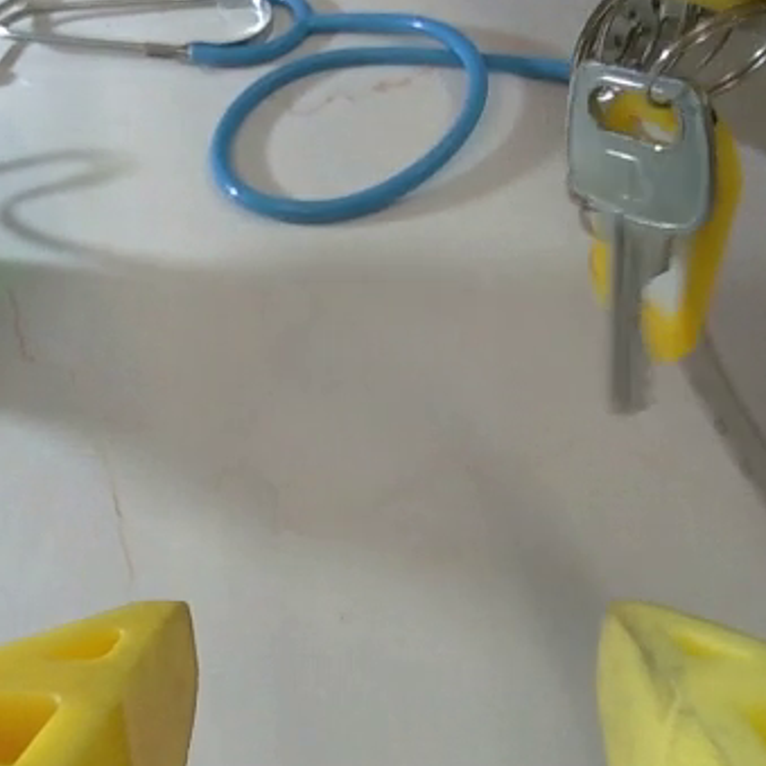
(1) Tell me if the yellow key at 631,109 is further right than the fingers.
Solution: yes
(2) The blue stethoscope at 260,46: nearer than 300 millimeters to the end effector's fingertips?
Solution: no
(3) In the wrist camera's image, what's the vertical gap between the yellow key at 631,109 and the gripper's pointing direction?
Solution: up by 49 millimeters
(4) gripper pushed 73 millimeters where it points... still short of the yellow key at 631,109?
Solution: no
